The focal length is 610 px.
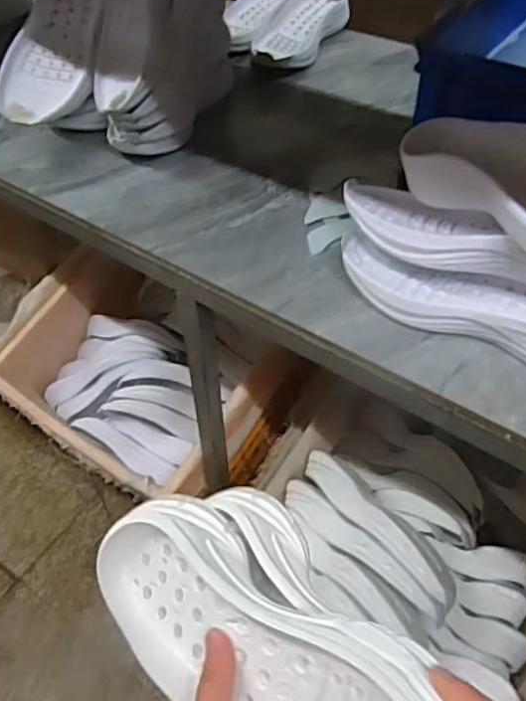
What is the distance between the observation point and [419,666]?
11.87 inches

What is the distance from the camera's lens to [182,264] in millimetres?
675

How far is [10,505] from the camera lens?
60.63 inches

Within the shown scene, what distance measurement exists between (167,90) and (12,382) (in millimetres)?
682

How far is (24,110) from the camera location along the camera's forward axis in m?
0.757

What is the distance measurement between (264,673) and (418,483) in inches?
26.60

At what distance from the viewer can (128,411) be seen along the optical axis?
116.3 centimetres

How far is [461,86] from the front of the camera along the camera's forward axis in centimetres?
63.1

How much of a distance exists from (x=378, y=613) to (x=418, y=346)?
0.406 m

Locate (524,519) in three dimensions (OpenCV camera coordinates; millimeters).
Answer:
(424, 274, 994)

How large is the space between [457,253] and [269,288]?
0.624ft

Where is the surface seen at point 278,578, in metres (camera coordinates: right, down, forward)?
(0.010, 0.146, 0.393)

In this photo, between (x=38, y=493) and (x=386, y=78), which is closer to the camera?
(x=386, y=78)

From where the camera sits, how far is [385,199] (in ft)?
2.116

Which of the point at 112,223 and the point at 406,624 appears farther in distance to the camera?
the point at 406,624

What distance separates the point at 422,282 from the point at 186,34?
44.9 cm

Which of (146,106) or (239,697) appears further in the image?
(146,106)

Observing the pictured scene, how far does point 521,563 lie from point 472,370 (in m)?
0.553

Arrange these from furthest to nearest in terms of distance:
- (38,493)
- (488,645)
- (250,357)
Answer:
(38,493)
(250,357)
(488,645)

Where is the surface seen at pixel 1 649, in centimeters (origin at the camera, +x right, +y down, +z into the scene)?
(-56.5, 64.6, 132.7)

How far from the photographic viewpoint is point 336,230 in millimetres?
691

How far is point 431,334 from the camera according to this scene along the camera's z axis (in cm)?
58.5

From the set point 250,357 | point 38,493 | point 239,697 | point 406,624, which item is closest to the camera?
point 239,697
